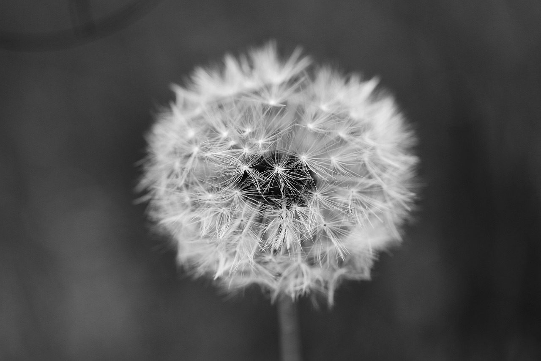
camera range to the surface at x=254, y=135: 2.8 in
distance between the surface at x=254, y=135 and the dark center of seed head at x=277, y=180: 0.3 in
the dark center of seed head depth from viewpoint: 2.7 in
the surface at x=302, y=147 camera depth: 2.8 in
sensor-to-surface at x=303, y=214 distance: 2.7 in
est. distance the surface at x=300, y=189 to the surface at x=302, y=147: 0.3 in
